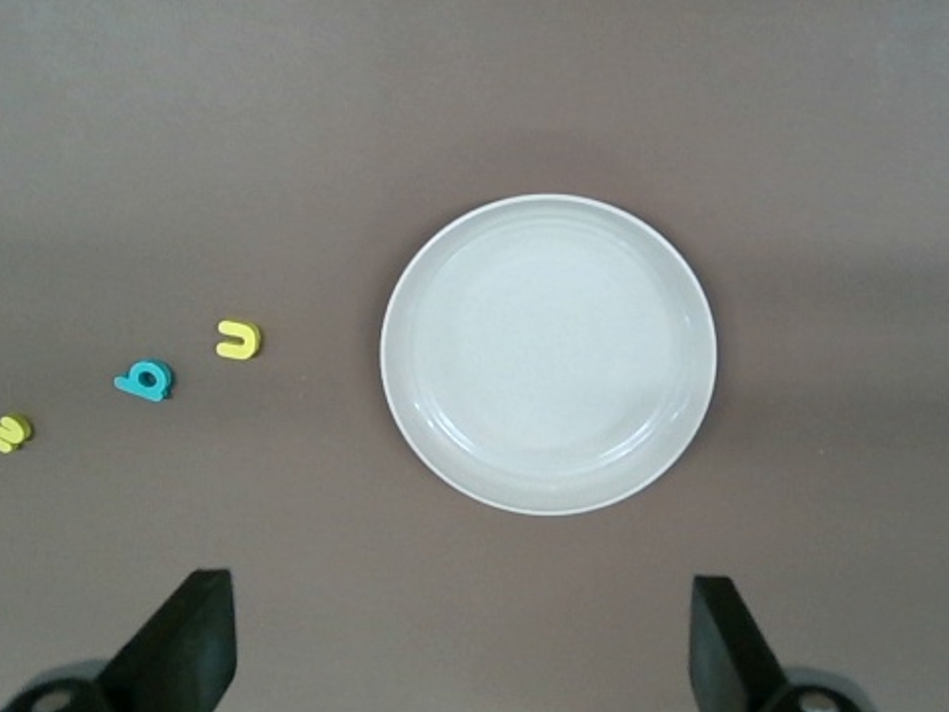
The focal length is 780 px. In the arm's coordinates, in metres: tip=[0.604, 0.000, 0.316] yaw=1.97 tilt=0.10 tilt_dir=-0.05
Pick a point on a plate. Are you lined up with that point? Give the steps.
Plate: at (548, 331)
Spot straight below the gripper: (521, 299)
Gap right in the picture ≈ 0.017 m
Gap up in the picture ≈ -0.020 m
Picture right, in the arm's axes = (cos(yaw), sin(yaw)) = (cos(1.97), sin(1.97)) = (-0.389, 0.921)
Picture up, in the arm's axes = (-sin(yaw), cos(yaw)) = (-0.921, -0.389)
Move = gap right × picture right + gap up × picture up = 0.017 × (-0.389, 0.921) + (-0.020) × (-0.921, -0.389) = (0.012, 0.023) m
Goal = tip + move = (0.604, 0.000) + (0.012, 0.023) = (0.616, 0.023) m
Length of the move = √(0.012² + 0.023²) = 0.026 m
Lined up (within 0.02 m)? 0.026 ≥ 0.02, so no
